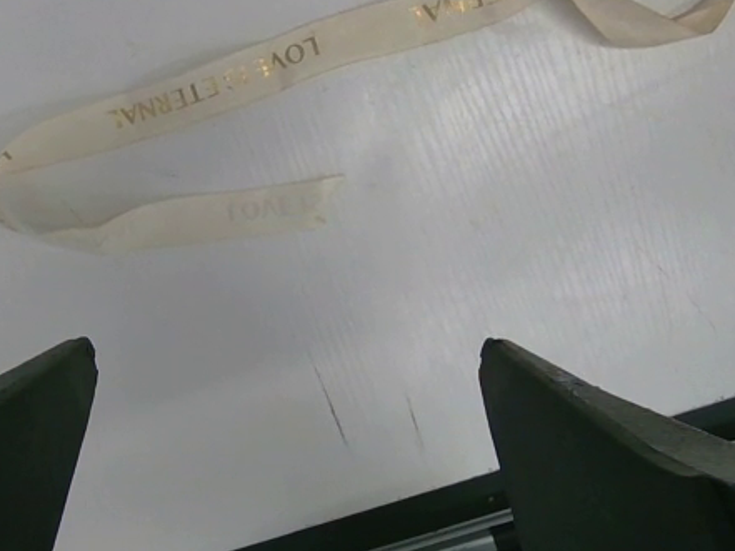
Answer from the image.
In the photo, the cream ribbon is found to the right of the gripper.
